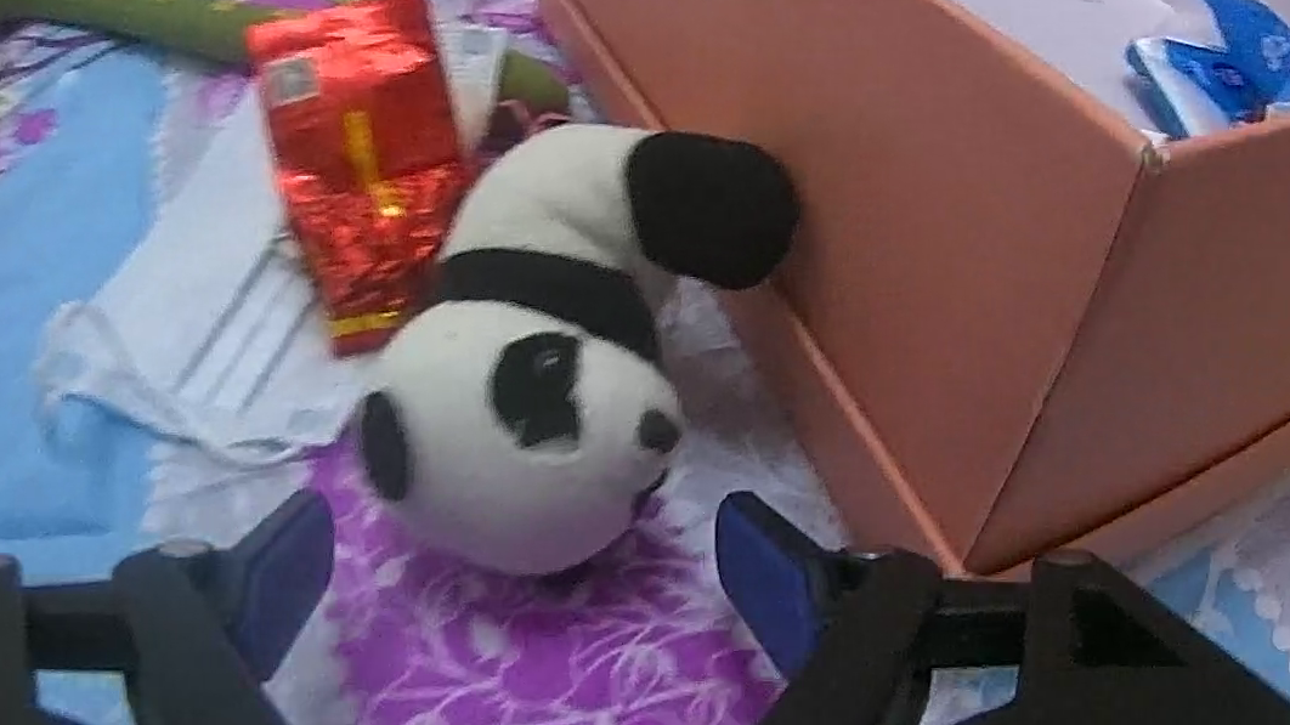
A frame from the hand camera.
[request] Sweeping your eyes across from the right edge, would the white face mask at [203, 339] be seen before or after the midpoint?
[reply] after
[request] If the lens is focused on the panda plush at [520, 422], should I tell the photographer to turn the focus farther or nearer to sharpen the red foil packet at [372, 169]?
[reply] farther
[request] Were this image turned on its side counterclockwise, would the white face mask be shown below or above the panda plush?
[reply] below
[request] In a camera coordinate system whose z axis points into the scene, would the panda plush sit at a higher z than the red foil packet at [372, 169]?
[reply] no
